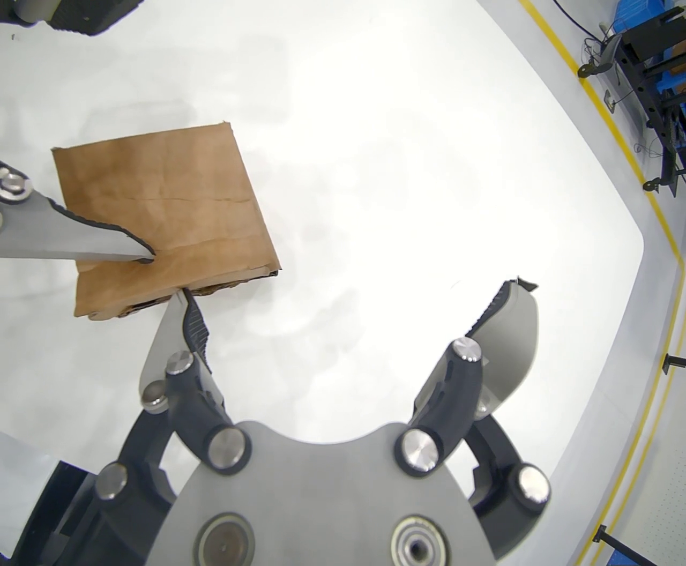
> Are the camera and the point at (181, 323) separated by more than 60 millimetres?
Yes.
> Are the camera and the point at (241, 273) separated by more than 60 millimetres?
Yes.
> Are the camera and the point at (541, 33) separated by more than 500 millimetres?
Yes.
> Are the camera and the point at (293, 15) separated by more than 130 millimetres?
Yes.
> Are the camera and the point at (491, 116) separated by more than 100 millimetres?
Yes.
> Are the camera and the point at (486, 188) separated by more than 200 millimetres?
Yes.
